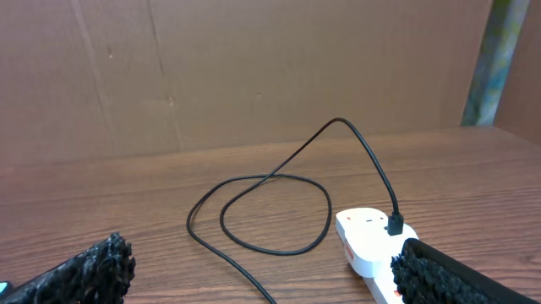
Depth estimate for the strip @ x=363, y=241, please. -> 10.6 in
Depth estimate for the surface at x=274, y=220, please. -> 15.3 in
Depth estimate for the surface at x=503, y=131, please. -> 23.5 in
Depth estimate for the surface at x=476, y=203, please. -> 15.3 in
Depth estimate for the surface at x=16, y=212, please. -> 18.2 in
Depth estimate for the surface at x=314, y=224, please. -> 14.9 in
